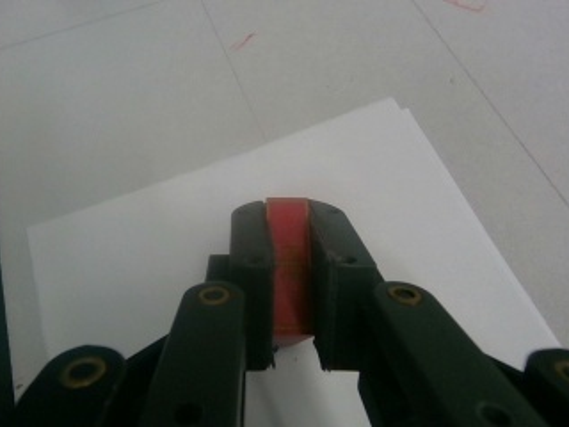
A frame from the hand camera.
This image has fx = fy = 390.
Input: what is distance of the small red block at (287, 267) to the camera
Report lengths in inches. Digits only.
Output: 3.7
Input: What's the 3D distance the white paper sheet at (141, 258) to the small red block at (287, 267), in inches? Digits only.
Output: 2.5
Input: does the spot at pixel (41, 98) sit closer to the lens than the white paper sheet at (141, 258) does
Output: No.
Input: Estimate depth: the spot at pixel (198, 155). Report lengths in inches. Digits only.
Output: 5.9
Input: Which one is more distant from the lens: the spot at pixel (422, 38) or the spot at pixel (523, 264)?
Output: spot at pixel (422, 38)
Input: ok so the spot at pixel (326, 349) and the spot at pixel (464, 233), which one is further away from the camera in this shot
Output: spot at pixel (464, 233)
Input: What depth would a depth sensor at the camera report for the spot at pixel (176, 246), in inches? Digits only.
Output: 5.3
